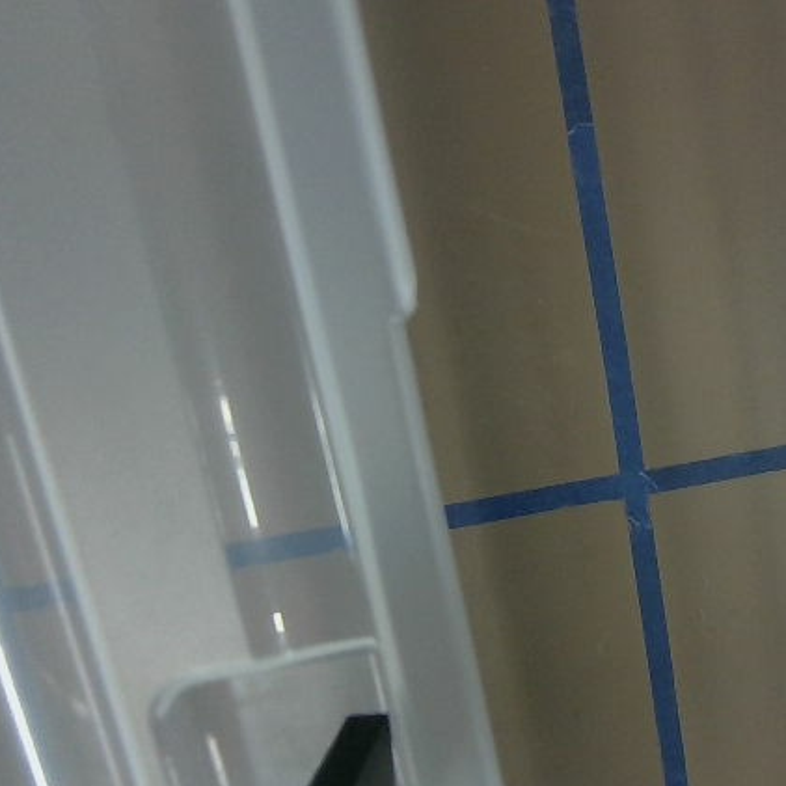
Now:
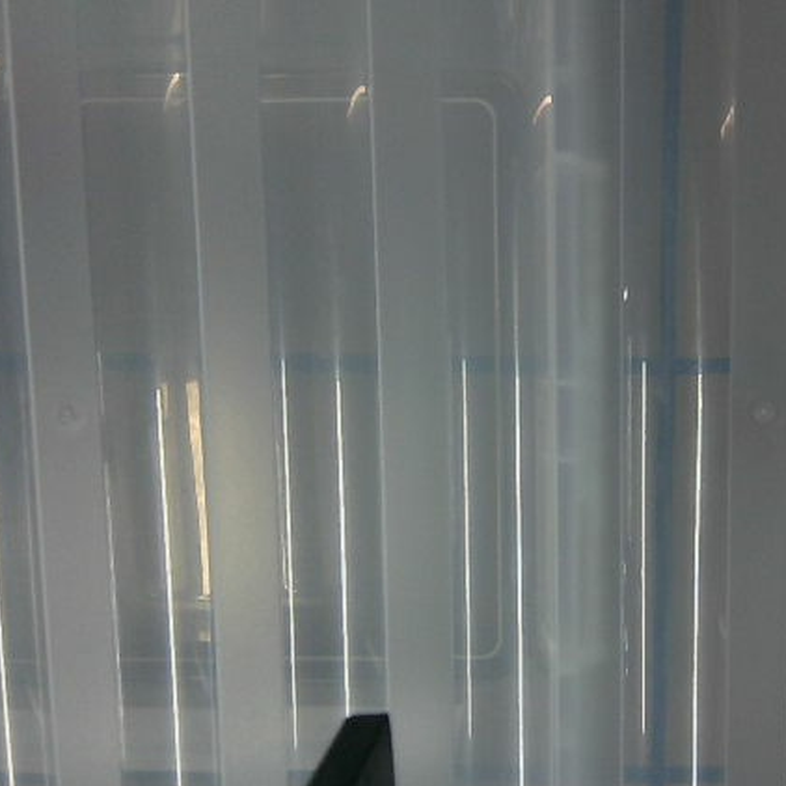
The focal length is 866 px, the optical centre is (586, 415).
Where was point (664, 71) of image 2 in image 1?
out of view
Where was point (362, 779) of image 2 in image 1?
on the gripper
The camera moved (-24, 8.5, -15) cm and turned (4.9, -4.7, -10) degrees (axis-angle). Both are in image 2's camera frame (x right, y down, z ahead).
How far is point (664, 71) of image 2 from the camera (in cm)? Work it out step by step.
Same point in image 1: out of view, so can't triangulate
Depth: about 46.0 cm
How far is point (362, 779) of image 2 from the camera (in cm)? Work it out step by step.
Same point in image 1: it moves with the camera, so can't triangulate
Depth: about 12.6 cm
